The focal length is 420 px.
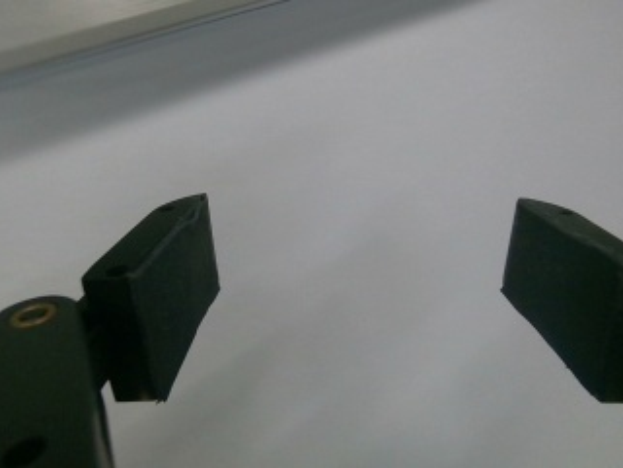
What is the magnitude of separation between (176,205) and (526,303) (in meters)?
0.084

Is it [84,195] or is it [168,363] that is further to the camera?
[84,195]

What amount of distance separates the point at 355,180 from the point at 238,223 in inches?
2.16

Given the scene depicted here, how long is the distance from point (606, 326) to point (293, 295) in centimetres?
10.4

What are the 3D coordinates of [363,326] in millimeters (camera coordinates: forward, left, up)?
(155, -19, -34)

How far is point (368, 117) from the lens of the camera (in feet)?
0.679

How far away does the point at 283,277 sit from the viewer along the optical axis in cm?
16.1

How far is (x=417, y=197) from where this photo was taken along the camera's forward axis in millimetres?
186

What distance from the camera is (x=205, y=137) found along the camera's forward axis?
0.191 metres

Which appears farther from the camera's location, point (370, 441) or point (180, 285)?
point (370, 441)

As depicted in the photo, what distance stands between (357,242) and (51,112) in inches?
5.70

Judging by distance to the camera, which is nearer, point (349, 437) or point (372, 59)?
point (349, 437)

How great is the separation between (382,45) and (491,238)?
12.6cm

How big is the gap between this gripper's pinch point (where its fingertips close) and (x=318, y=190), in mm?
77

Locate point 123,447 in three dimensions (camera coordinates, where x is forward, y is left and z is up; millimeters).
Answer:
(129, 56, -64)

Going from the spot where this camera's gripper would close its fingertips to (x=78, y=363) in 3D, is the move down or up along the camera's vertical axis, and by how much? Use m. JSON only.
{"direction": "down", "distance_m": 0.023}

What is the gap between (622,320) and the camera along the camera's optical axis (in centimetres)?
7.0

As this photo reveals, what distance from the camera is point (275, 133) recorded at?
0.643ft

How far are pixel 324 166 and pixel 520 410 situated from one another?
0.123 m

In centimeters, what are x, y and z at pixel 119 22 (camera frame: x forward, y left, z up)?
(20.2, 9.0, 9.9)

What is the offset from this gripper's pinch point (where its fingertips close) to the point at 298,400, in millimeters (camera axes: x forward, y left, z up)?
(33, 14, -60)

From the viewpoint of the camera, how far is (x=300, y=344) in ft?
0.492

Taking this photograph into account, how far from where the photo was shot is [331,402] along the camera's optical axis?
14.1 centimetres

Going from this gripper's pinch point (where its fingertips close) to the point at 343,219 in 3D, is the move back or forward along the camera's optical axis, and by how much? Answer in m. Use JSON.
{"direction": "forward", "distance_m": 0.070}

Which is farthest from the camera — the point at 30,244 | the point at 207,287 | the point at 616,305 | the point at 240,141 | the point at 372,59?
the point at 372,59

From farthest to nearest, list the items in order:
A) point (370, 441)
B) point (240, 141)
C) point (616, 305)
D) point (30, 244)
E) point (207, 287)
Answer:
point (240, 141)
point (30, 244)
point (370, 441)
point (207, 287)
point (616, 305)

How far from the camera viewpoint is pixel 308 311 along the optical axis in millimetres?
156
